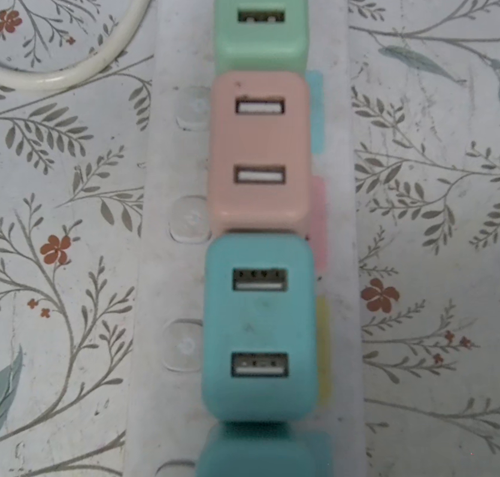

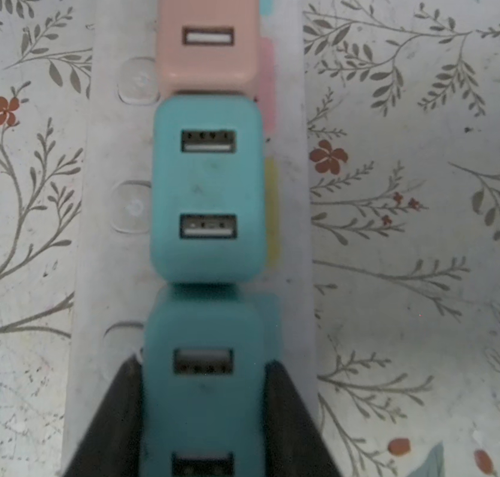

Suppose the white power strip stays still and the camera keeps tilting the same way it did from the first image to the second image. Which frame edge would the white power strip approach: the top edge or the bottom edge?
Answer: the top edge
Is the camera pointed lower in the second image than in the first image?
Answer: yes
